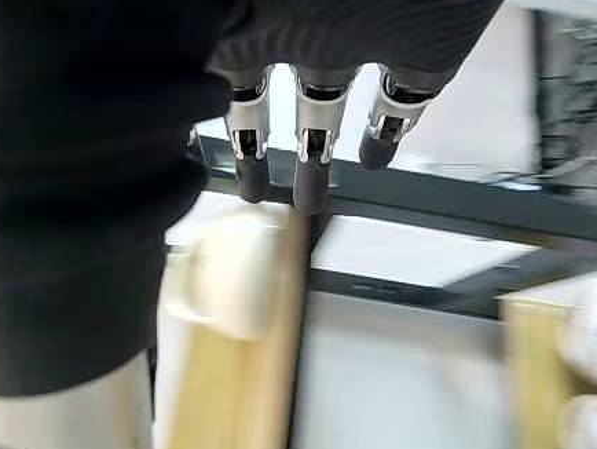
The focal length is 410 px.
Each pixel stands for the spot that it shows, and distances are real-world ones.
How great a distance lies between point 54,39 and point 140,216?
2.6 cm

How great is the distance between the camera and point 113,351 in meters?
0.075

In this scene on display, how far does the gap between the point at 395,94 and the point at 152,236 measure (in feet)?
0.322

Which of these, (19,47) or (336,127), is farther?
(336,127)

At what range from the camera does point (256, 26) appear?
6.3cm

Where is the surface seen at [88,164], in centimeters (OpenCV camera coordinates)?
(-2.6, -0.7, 4.9)

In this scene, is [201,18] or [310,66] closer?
[201,18]

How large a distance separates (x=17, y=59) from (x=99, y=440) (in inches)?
3.32

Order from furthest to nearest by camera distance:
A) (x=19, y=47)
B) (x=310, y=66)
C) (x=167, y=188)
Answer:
(x=310, y=66)
(x=167, y=188)
(x=19, y=47)

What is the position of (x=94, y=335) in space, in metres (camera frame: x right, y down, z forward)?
(-0.034, 0.019, 0.069)

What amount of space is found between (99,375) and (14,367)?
0.052 ft

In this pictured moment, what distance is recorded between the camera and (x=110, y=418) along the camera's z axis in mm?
90

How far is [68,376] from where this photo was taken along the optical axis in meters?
0.074

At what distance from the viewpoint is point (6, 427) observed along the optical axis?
0.256ft

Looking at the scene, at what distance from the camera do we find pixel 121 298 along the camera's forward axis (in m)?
0.068

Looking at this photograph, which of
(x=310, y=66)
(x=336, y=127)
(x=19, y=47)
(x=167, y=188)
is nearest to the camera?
(x=19, y=47)

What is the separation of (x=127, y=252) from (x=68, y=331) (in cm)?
1.8

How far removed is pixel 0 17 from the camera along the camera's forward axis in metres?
0.036

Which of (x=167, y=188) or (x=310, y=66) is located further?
(x=310, y=66)

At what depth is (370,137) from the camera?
0.550 feet

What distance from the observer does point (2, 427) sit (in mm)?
78

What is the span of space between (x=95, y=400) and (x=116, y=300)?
0.030 m

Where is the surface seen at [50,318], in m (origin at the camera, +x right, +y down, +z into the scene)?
(-0.038, 0.015, 0.062)
